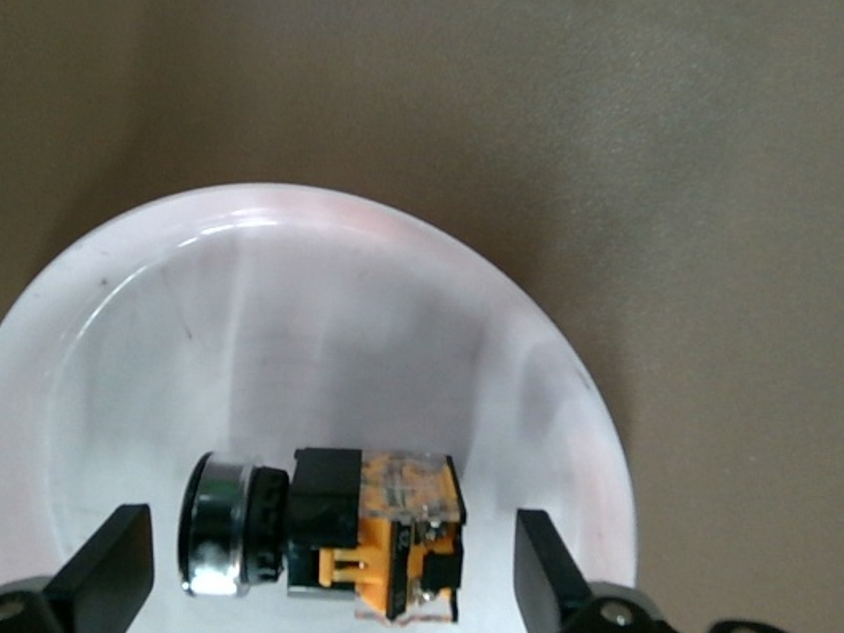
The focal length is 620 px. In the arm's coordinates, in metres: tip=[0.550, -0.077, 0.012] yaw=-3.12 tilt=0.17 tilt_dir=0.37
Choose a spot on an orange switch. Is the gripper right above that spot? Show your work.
Orange switch: at (374, 541)
Going straight down, the gripper lands at: (339, 523)
Error right in the picture ≈ 0.012 m
Error up in the picture ≈ 0.008 m (measured in the arm's xy plane; from this camera angle, the point appears below the landing spot)
Picture right, in the arm's axes = (cos(yaw), sin(yaw)) = (cos(-3.12), sin(-3.12)) = (-1.000, -0.022)
Picture up, in the arm's axes = (-sin(yaw), cos(yaw)) = (0.022, -1.000)
Move = error right · picture right + error up · picture up = 0.012 · (-1.000, -0.022) + 0.008 · (0.022, -1.000) = (-0.012, -0.008) m
Goal = tip + move = (0.550, -0.077) + (-0.012, -0.008) = (0.538, -0.085) m
Distance to move = √((-0.012)² + (-0.008)²) = 0.014 m
Lined up (within 0.02 m)? 0.014 < 0.02, so yes
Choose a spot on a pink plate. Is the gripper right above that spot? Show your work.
Pink plate: at (267, 311)
Going straight down, the gripper lands at: (339, 523)
Error right in the picture ≈ -0.022 m
Error up in the picture ≈ 0.054 m
Picture right, in the arm's axes = (cos(yaw), sin(yaw)) = (cos(-3.12), sin(-3.12)) = (-1.000, -0.022)
Picture up, in the arm's axes = (-sin(yaw), cos(yaw)) = (0.022, -1.000)
Move = error right · picture right + error up · picture up = -0.022 · (-1.000, -0.022) + 0.054 · (0.022, -1.000) = (0.023, -0.054) m
Goal = tip + move = (0.550, -0.077) + (0.023, -0.054) = (0.573, -0.131) m
Distance to move = √(0.023² + (-0.054)²) = 0.059 m
Lined up (within 0.02 m)? 0.059 ≥ 0.02, so no
